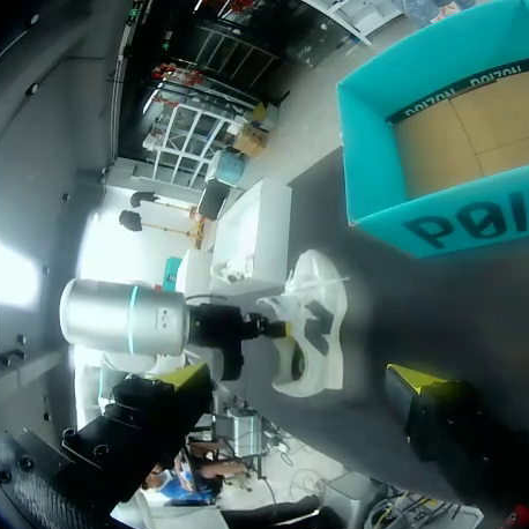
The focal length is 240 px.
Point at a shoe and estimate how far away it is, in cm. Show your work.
Pixel: (312, 305)
Opposite edges: (297, 261), (319, 392)
Apparent span = sqrt((319 - 297)^2 + (392 - 261)^2) = 133 px
Real span: about 25.4 cm
Distance = focal length * real span / apparent span = 240 * 25.4 / 133 = 45.8 cm
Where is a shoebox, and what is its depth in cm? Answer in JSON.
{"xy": [251, 141], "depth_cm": 286.6}
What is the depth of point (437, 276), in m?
0.32
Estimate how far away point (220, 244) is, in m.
0.89
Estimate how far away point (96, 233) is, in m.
3.36
